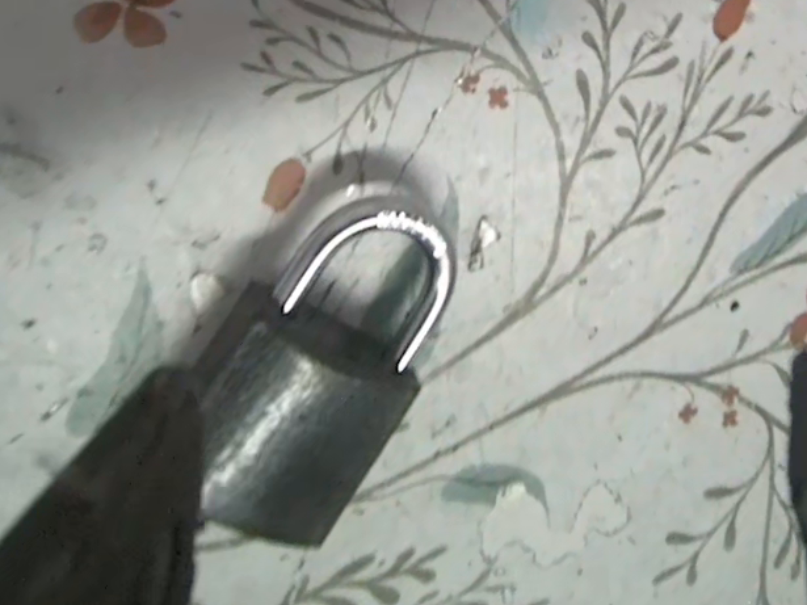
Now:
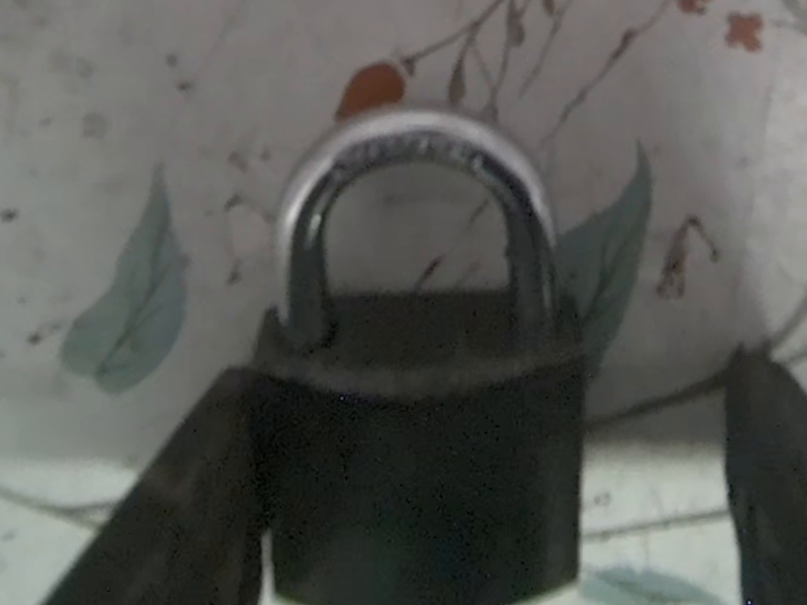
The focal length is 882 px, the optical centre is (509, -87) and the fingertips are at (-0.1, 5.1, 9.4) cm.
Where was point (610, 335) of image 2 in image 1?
[445, 304]
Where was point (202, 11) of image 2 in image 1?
[172, 148]
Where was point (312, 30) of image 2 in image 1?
[246, 147]
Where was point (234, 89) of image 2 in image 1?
[194, 196]
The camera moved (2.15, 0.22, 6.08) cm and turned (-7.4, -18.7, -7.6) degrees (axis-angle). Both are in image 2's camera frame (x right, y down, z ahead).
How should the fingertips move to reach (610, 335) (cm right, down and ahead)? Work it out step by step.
In image 1: (445, 304)
Lens distortion: small, but non-square pixels can throw off triangulation
Depth ≈ 9.4 cm
Right of the camera ≈ 1.1 cm
Down from the camera ≈ 4.2 cm
Offset = (right, down, depth) − fingertips = (1.1, 4.2, 9.4) − (-0.1, 5.1, 9.4) = (1.2, -0.9, 0.0) cm
Between the fingers? yes
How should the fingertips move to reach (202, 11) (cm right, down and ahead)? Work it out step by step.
In image 1: (172, 148)
Lens distortion: small
Without the rotation = (172, 148) rotated by (7.4, 18.7, 7.6) degrees = (460, -7)
Parallax in x = 460 − 202 = 258 px
Pixels from centre = 460 − 509 = -49 px
Depth = (focal length × move right − pixels from centre × move ahead) ÷ parallax = (882 × 2.15 − (-49) × 6.08) ÷ 258 = (1896.3 − (-297.92)) ÷ 258 = 2194.22 ÷ 258 = 8.5 cm
Right of the camera = (x − centre x) × depth ÷ focal length = (202 − 509) × 8.5 ÷ 882 = -3.0 cm
Down from the camera = (y − centre y) × depth ÷ focal length = (11 − (-87)) × 8.5 ÷ 882 = 0.9 cm
Offset = (right, down, depth) − fingertips = (-3.0, 0.9, 8.5) − (-0.1, 5.1, 9.4) = (-2.9, -4.2, -0.9) cm
Between the fingers? no
